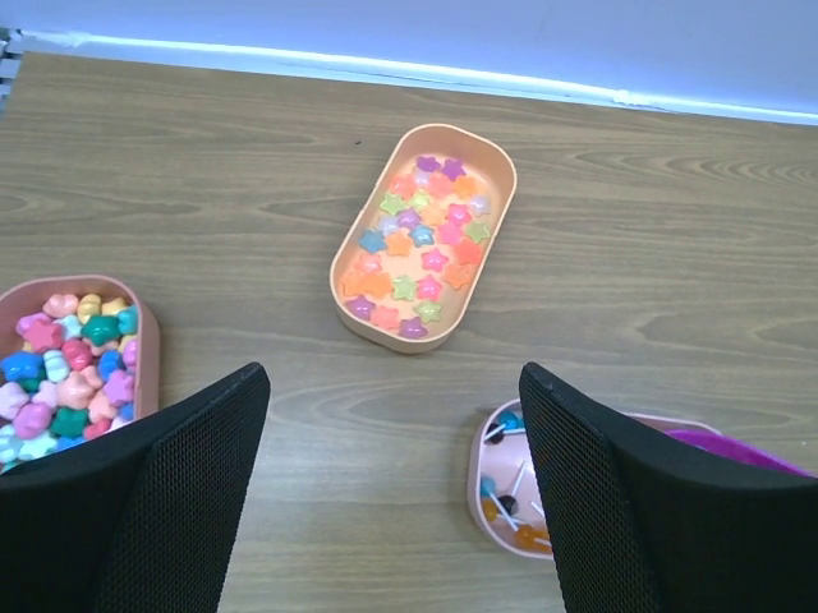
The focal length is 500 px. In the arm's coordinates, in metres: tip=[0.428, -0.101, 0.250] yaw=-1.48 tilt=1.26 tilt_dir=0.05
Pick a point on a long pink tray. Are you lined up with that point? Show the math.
Long pink tray: pixel (501, 460)
Going straight down, the gripper lands at: (367, 456)
Gap right in the picture ≈ 0.098 m
Gap up in the picture ≈ -0.003 m
Picture right, in the arm's axes = (cos(yaw), sin(yaw)) = (cos(-1.48), sin(-1.48)) = (0.091, -0.996)
Picture up, in the arm's axes = (-sin(yaw), cos(yaw)) = (0.996, 0.091)
Move = gap right × picture right + gap up × picture up = 0.098 × (0.091, -0.996) + (-0.003) × (0.996, 0.091) = (0.006, -0.098) m
Target = tip + move = (0.428, -0.101) + (0.006, -0.098) = (0.434, -0.199) m
Length of the move = √(0.006² + (-0.098)²) = 0.098 m
Lined up (within 0.02 m)? 0.098 ≥ 0.02, so no
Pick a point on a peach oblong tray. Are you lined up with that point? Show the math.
Peach oblong tray: pixel (410, 258)
Going straight down, the gripper lands at: (367, 456)
Gap right in the picture ≈ 0.030 m
Gap up in the picture ≈ 0.157 m
Picture right, in the arm's axes = (cos(yaw), sin(yaw)) = (cos(-1.48), sin(-1.48)) = (0.091, -0.996)
Picture up, in the arm's axes = (-sin(yaw), cos(yaw)) = (0.996, 0.091)
Move = gap right × picture right + gap up × picture up = 0.030 × (0.091, -0.996) + 0.157 × (0.996, 0.091) = (0.159, -0.016) m
Target = tip + move = (0.428, -0.101) + (0.159, -0.016) = (0.587, -0.117) m
Length of the move = √(0.159² + (-0.016)²) = 0.160 m
Lined up (within 0.02 m)? 0.160 ≥ 0.02, so no
